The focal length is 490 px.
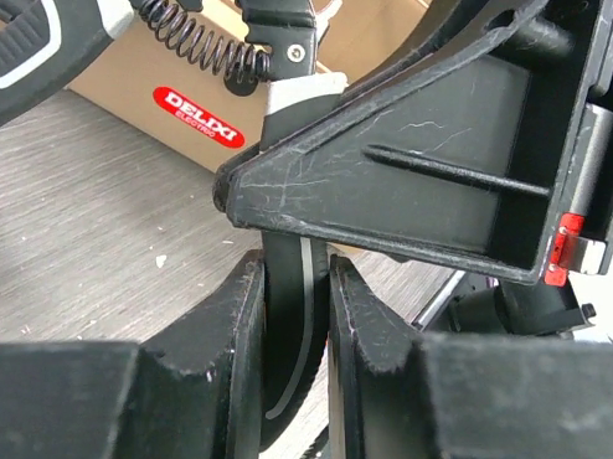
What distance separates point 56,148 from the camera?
1.192 ft

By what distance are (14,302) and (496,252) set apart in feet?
0.990

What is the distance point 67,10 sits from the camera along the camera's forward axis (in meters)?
0.114

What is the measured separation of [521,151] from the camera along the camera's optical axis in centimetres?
12.8

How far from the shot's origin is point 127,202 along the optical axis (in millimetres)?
382

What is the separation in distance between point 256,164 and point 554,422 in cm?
8.8

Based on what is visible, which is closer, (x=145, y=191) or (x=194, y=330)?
(x=194, y=330)

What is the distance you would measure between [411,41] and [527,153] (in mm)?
51

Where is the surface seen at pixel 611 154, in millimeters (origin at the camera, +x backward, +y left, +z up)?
(-126, -80, 20)

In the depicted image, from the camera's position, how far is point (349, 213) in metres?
0.119

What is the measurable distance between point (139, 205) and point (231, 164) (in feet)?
0.931

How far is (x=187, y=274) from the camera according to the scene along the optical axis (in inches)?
15.38

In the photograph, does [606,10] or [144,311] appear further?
[144,311]

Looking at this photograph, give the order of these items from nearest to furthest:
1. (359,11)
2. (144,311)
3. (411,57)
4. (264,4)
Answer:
1. (264,4)
2. (411,57)
3. (144,311)
4. (359,11)

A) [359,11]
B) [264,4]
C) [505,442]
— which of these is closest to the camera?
[505,442]

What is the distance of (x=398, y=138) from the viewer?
119 mm

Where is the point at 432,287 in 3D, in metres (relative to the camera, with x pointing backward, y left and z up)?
(-0.568, -0.145, -0.066)

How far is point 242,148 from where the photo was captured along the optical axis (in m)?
0.390

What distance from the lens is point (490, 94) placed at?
0.408 ft

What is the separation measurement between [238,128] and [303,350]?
273mm

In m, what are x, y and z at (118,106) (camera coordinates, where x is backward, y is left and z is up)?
(-0.380, 0.150, 0.098)

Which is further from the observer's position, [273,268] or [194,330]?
[273,268]

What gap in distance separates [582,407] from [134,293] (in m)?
0.359
